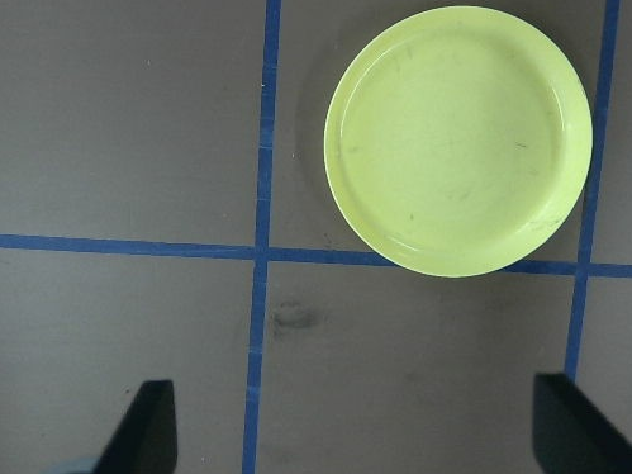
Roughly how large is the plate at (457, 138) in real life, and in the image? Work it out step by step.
True span ≈ 18.7 cm
Opposite edges: (457, 6), (457, 276)
Span in the image = 276 − 6 = 270 px
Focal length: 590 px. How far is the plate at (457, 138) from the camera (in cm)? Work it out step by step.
Depth = focal length × true span ÷ span in the image = 590 × 18.7 ÷ 270 = 40.9 cm
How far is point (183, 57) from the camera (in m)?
0.405
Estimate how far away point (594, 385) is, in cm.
44.7
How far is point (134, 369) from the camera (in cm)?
43.3
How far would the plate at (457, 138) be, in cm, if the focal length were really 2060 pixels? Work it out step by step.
Depth = focal length × true span ÷ span in the image = 2060 × 18.7 ÷ 270 = 142.7 cm
